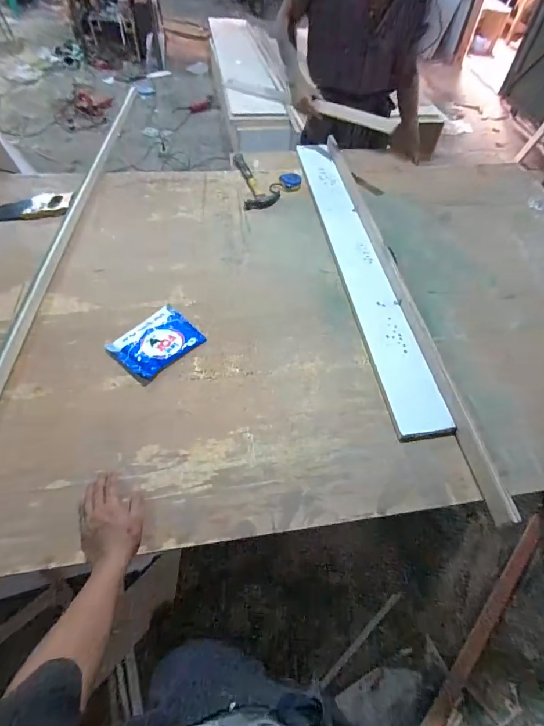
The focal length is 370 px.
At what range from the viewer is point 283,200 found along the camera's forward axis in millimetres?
1233

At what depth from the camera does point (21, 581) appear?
1334mm

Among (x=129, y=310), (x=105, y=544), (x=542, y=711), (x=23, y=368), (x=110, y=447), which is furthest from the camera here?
(x=542, y=711)

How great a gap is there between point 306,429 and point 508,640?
3.627ft

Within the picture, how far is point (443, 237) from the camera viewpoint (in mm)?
1090

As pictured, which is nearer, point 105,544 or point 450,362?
point 105,544

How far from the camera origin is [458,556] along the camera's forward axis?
4.185 feet

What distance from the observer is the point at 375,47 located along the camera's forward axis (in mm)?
1279

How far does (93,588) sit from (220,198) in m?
1.120

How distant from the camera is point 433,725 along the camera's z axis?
1.068 meters

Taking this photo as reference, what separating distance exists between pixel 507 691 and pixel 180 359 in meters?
1.378

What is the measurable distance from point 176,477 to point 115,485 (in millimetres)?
105

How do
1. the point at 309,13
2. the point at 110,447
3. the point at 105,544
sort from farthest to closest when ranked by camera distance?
the point at 309,13
the point at 110,447
the point at 105,544

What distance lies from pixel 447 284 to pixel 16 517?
1.101 meters

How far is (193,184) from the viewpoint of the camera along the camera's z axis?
1.280 metres

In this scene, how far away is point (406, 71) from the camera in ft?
4.555

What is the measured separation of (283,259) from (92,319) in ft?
1.772

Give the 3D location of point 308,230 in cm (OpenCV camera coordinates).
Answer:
(11.9, -42.2, 114.8)

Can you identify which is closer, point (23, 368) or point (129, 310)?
point (23, 368)

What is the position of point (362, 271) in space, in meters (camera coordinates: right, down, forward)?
(0.261, -0.263, 1.030)

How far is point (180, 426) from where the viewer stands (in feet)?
2.542

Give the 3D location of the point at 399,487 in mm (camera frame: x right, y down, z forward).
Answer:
(247, 238, 703)

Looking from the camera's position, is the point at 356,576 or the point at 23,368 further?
the point at 356,576
